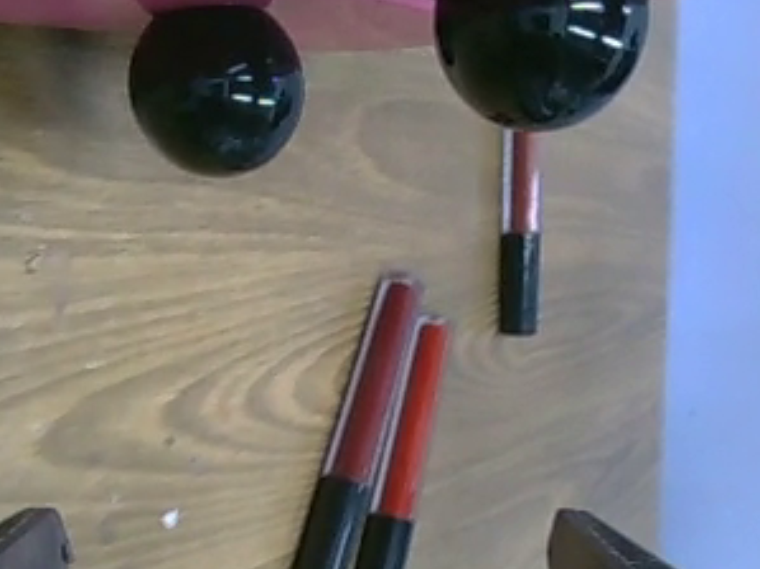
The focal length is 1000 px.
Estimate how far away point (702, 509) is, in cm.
64.5
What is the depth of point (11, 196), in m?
0.18
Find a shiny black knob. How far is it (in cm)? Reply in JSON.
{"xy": [540, 6], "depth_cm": 13.2}
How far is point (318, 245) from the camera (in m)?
0.27
